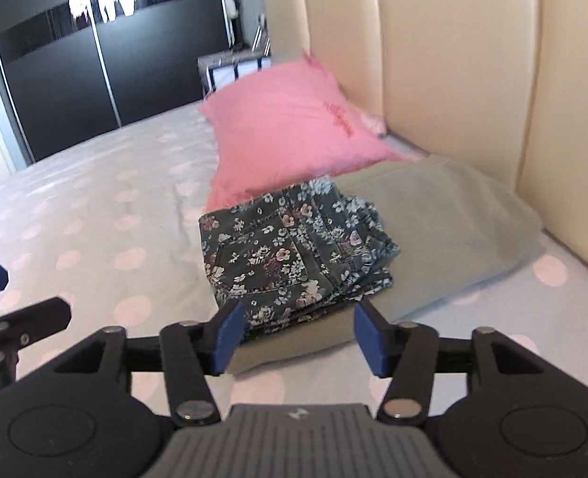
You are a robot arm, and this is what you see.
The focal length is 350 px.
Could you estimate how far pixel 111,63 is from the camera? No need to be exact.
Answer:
Approx. 182 centimeters.
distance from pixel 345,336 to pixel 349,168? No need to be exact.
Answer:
Approx. 38 centimeters.
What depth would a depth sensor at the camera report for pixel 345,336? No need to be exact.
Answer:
Approx. 42 centimeters.
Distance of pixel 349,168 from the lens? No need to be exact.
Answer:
Approx. 70 centimeters.
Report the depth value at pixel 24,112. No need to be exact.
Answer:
Approx. 172 centimeters.
